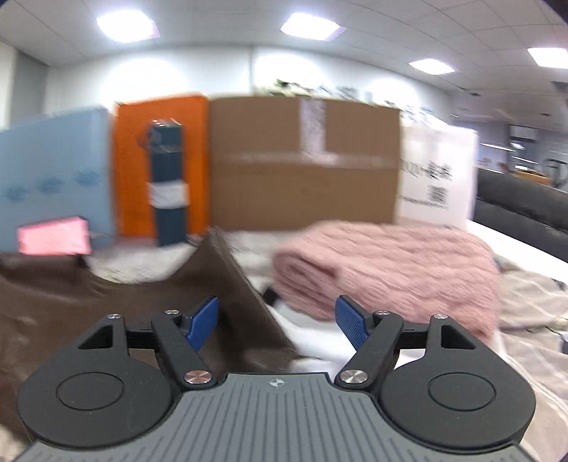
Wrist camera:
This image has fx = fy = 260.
depth to pixel column 416, row 233: 0.27 m
line length pixel column 416, row 233 to pixel column 386, row 209: 0.32 m
estimated 3D distance, pixel column 337, row 31 to pixel column 291, row 59: 1.04 m
pixel column 274, row 26 vs pixel column 386, row 209 closest: pixel column 386, row 209
pixel column 274, row 26 to pixel column 428, row 92 dist: 3.59 m
